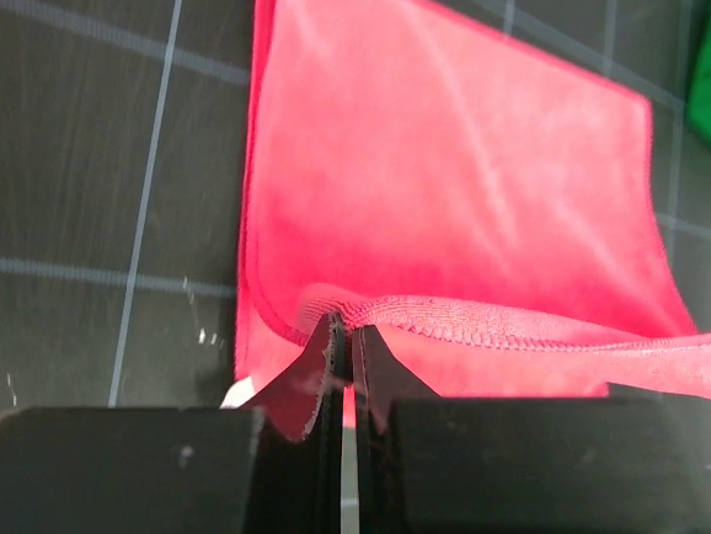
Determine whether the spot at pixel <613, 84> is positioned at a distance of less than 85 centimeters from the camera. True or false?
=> true
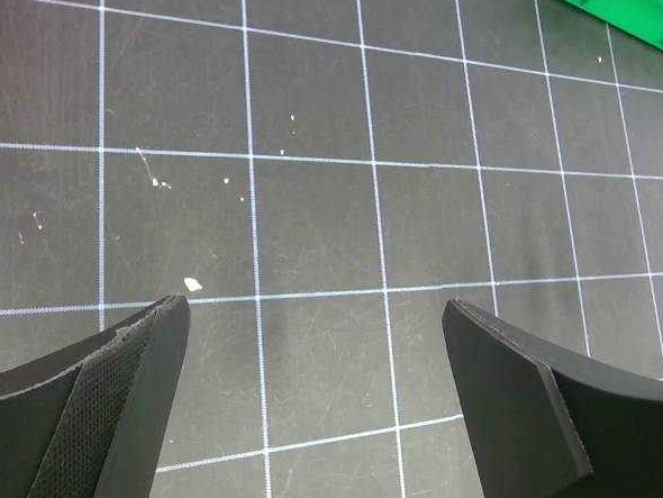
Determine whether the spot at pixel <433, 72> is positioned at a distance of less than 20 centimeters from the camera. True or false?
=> false
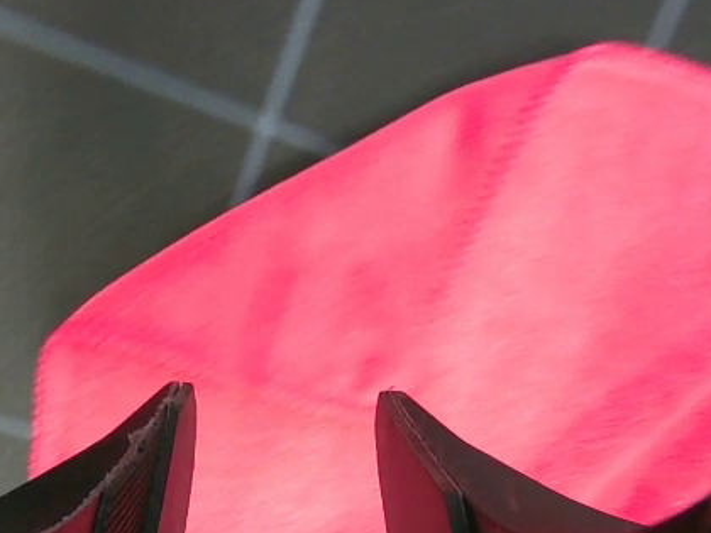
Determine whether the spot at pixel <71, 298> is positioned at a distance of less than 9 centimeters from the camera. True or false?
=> false
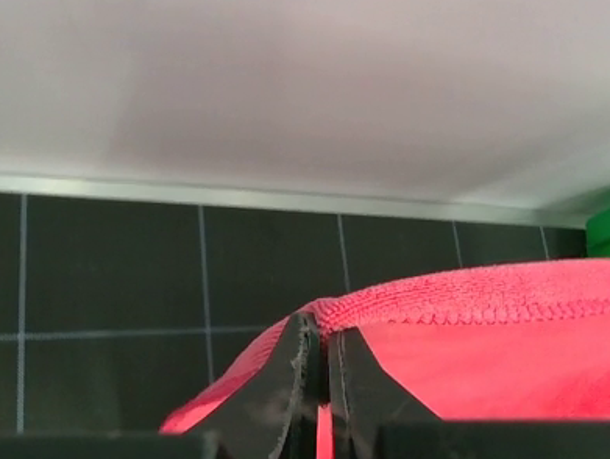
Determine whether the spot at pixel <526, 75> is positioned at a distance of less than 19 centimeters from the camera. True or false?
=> false
